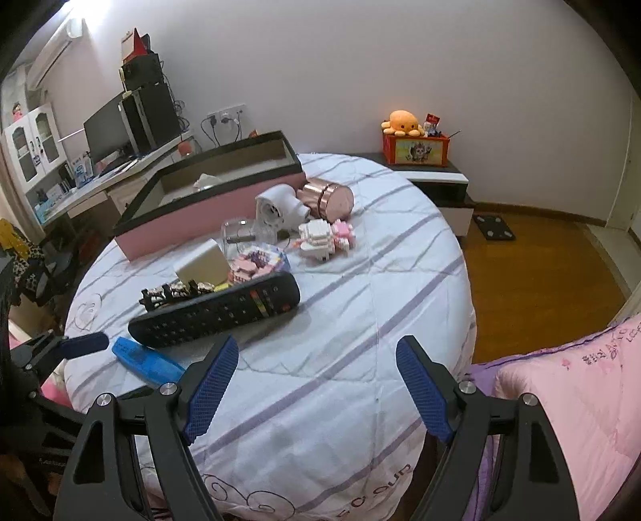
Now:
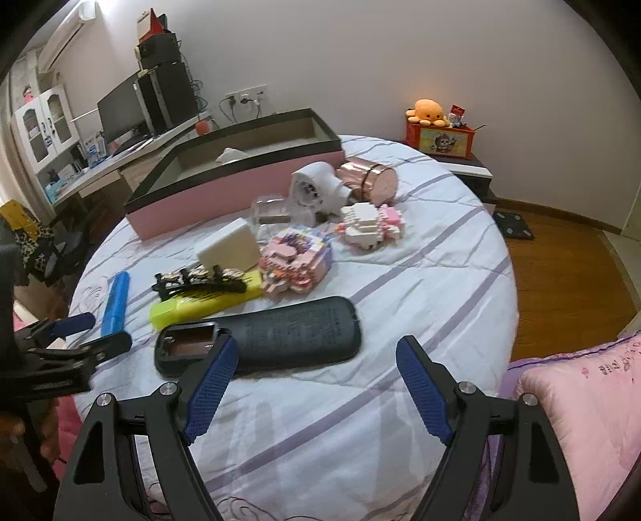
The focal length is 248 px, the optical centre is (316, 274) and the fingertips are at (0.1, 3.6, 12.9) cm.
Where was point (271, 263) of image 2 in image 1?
[237, 277]
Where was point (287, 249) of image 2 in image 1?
[250, 265]
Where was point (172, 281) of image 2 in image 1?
[156, 295]
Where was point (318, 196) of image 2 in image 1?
[280, 216]
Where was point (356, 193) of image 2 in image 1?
[314, 211]
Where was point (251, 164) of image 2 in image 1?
[222, 189]
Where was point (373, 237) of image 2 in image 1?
[325, 250]
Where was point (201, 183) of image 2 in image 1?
[179, 208]
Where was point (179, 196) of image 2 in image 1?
[161, 220]
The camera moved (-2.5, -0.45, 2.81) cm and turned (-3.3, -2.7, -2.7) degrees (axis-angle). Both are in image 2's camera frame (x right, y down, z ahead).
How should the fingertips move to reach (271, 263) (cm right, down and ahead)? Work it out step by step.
In image 1: (237, 277)
Lens distortion: too large to triangulate
Estimated depth ≈ 17.3 cm
Right of the camera = (x - centre x) × depth / focal length = (271 - 316) × 17.3 / 248 = -3.1 cm
Down from the camera = (y - centre y) × depth / focal length = (263 - 274) × 17.3 / 248 = -0.8 cm
Offset = (right, down, depth) - fingertips = (-3.1, -0.8, 17.3) - (0.1, 3.6, 12.9) = (-3.2, -4.4, 4.4) cm
If I closed now, would that point be between the fingertips? no
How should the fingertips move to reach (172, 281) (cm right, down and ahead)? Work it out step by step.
In image 1: (156, 295)
Lens distortion: too large to triangulate
Estimated depth ≈ 17.3 cm
Right of the camera ≈ -11.4 cm
Down from the camera ≈ 0.6 cm
Offset = (right, down, depth) - fingertips = (-11.4, 0.6, 17.3) - (0.1, 3.6, 12.9) = (-11.5, -3.0, 4.4) cm
If I closed now, would that point be between the fingertips? no
